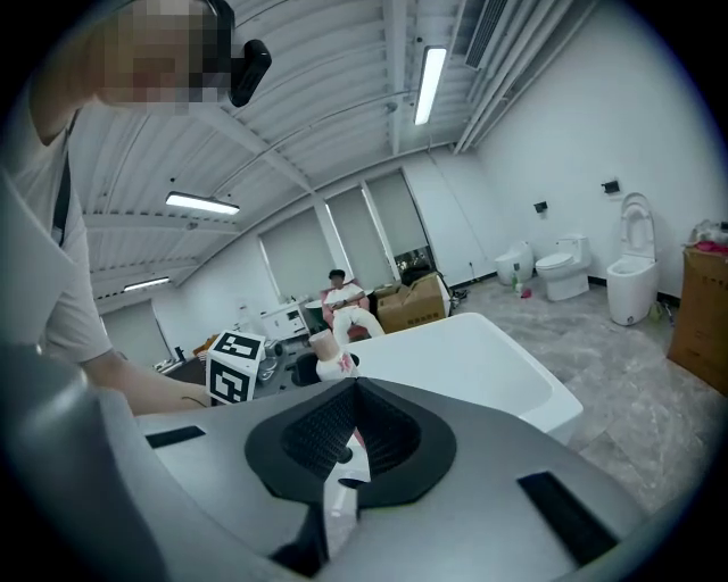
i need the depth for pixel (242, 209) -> 2.67 m
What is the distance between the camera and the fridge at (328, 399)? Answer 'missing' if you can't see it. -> missing
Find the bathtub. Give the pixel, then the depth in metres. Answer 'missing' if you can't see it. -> (462, 352), 0.72 m
